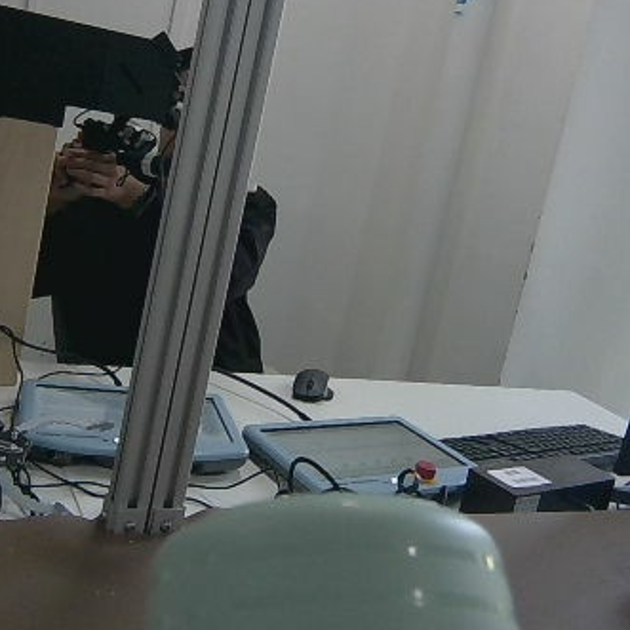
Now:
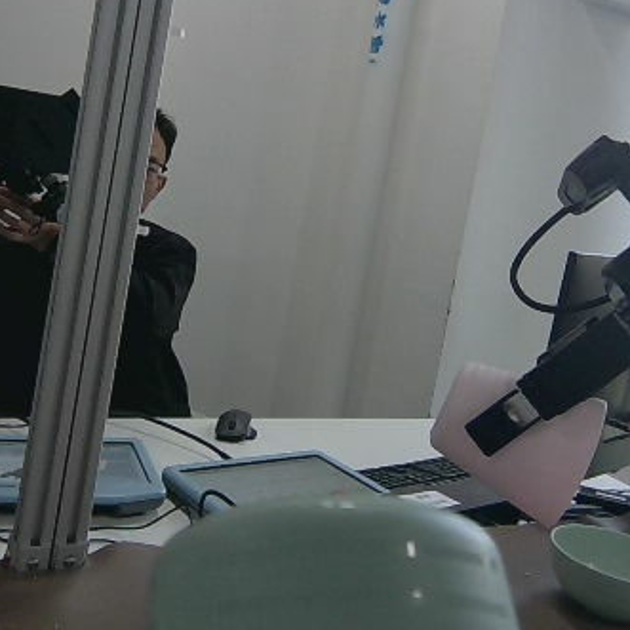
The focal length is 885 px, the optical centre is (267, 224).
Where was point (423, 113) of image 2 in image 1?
[510, 69]
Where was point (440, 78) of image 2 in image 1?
[530, 34]
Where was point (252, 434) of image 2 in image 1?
[329, 395]
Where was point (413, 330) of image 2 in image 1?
[487, 293]
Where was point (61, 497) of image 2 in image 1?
[160, 461]
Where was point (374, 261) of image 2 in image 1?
[449, 221]
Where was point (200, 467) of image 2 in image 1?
[281, 427]
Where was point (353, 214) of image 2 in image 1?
[429, 171]
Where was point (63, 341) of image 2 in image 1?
[168, 302]
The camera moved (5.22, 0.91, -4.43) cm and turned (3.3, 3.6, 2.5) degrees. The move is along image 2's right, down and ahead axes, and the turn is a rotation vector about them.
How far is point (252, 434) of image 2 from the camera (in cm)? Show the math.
Match in image 1: (329, 395)
Lens distortion: small
Without the rotation = (329, 395) rotated by (-3.3, -3.6, -2.5) degrees = (282, 446)
Shift in x = 282 - 252 = 30 px
Pixels from centre = 282 - 267 = 15 px
Depth = (focal length × move right - pixels from centre × move ahead) / shift = (885 × 5.22 - 15 × (-4.43)) / 30 = (4619.7 - (-66.45)) / 30 = 4686.15 / 30 = 156.2 cm
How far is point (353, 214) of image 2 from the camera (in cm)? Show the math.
Match in image 1: (429, 171)
Lens distortion: small
Without the rotation = (429, 171) rotated by (-3.3, -3.6, -2.5) degrees = (371, 217)
Shift in x = 371 - 353 = 18 px
Pixels from centre = 371 - 267 = 104 px
Depth = (focal length × move right - pixels from centre × move ahead) / shift = (885 × 5.22 - 104 × (-4.43)) / 18 = (4619.7 - (-460.72)) / 18 = 5080.42 / 18 = 282.2 cm
